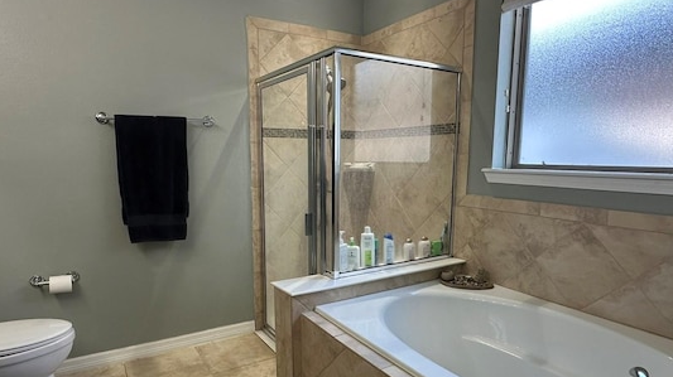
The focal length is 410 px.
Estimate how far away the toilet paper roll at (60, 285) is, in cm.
215.6
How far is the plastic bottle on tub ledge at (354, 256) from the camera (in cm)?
212.1
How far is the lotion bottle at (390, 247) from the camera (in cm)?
225.4
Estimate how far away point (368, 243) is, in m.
2.168
